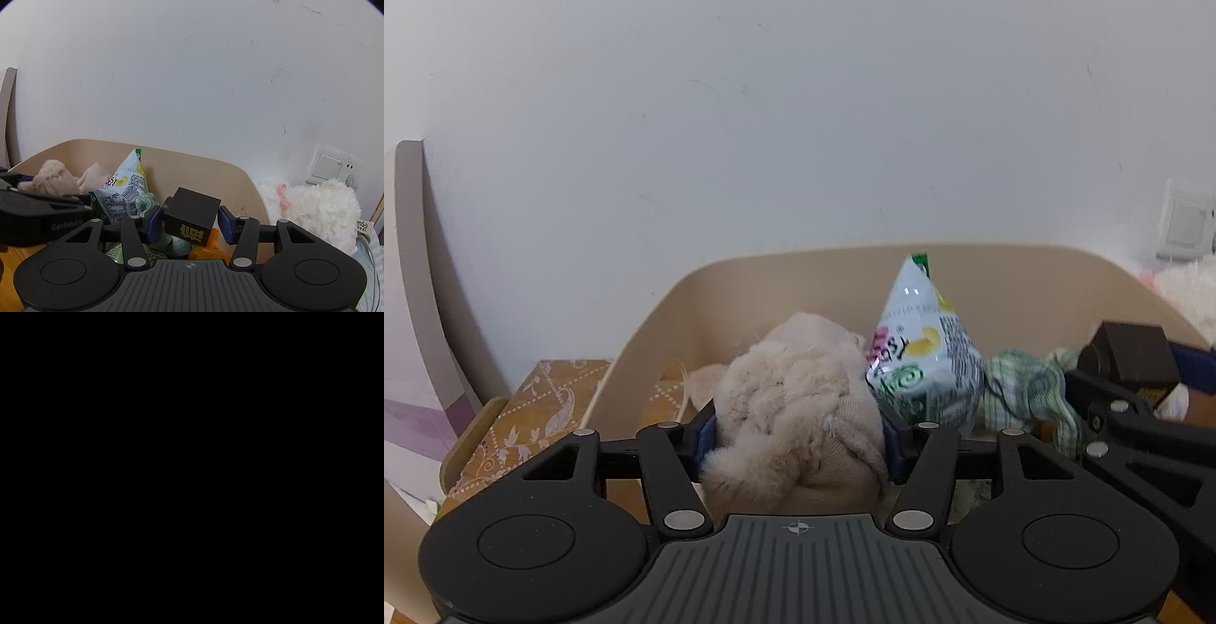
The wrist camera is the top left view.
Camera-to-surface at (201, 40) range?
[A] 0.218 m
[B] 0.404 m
A
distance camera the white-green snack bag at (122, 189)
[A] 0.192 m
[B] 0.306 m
A
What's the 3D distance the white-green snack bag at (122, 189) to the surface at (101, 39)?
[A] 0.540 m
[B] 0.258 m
B
